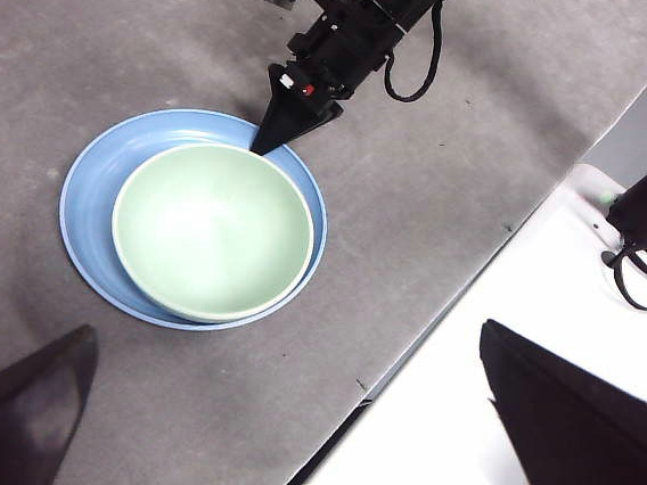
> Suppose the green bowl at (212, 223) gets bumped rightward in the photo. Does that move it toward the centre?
yes
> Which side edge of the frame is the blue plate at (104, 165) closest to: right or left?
left
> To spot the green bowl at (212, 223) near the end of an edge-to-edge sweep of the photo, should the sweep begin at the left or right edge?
right
